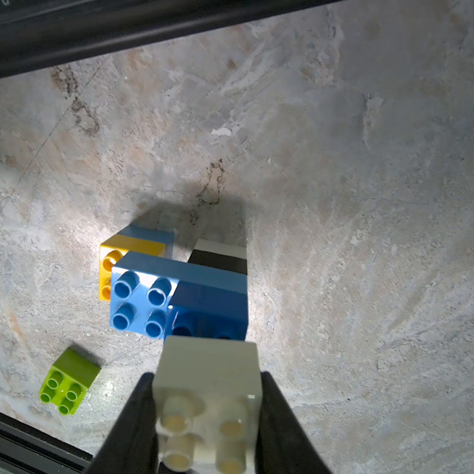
The distance from the camera to the lime-green brick comes out to 20.3 cm.
To fit around the lime-green brick, the fingers should spread 3.2 cm.
